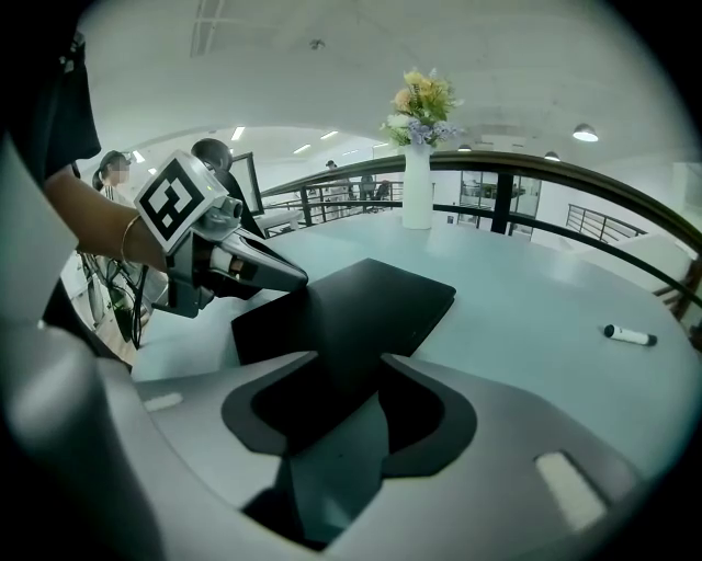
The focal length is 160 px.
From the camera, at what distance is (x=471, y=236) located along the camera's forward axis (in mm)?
391

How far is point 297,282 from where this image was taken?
19.0 cm

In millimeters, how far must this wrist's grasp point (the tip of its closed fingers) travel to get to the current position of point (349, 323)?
30

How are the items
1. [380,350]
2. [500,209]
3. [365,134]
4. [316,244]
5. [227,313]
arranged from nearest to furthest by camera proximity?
1. [380,350]
2. [227,313]
3. [316,244]
4. [500,209]
5. [365,134]

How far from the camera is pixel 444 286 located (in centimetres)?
17.9

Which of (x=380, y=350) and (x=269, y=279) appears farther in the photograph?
(x=269, y=279)

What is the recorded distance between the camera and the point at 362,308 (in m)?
0.144

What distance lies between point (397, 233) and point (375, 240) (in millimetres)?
78

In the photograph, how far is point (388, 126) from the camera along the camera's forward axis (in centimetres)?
34.9

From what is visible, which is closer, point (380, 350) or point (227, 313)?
point (380, 350)

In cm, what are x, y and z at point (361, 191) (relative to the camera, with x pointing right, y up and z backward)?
(25.8, 223.1, -416.0)

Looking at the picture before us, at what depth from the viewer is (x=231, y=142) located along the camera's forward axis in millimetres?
3172

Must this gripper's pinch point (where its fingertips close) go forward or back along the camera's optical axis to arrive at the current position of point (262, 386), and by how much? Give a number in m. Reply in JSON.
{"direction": "back", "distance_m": 0.053}

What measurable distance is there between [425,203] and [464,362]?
1.419ft

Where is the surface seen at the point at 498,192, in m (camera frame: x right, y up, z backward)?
(0.561, 0.315, -0.473)

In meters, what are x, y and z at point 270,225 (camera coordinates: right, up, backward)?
(-0.626, 0.382, -1.179)

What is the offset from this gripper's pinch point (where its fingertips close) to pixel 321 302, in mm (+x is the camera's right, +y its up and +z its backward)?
(-21, 27, -46)

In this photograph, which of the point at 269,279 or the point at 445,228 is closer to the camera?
the point at 269,279

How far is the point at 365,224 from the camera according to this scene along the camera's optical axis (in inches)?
22.58

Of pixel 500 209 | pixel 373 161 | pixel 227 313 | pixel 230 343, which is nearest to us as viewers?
pixel 230 343

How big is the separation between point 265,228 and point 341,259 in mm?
1103

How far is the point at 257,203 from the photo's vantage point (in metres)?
1.054

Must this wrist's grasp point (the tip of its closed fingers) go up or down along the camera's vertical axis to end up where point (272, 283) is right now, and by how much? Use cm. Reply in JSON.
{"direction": "up", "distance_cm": 4.4}

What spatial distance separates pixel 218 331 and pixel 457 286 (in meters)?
0.311

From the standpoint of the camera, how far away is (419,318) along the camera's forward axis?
0.141m

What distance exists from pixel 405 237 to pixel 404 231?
0.052 m

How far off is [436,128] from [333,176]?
863 mm
